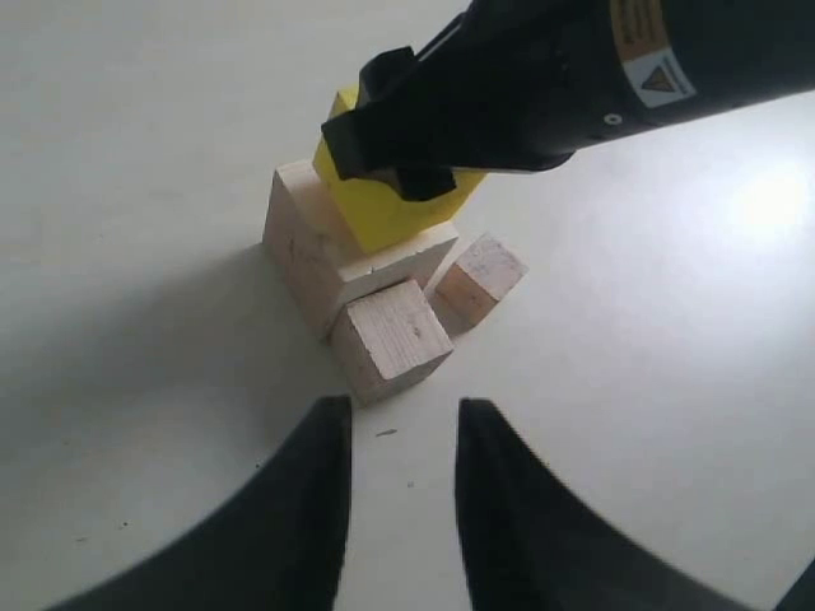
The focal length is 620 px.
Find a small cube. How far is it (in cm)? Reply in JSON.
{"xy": [391, 343], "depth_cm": 35.7}
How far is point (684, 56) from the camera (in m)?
0.157
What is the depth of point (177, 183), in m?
0.424
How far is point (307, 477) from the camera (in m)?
0.085
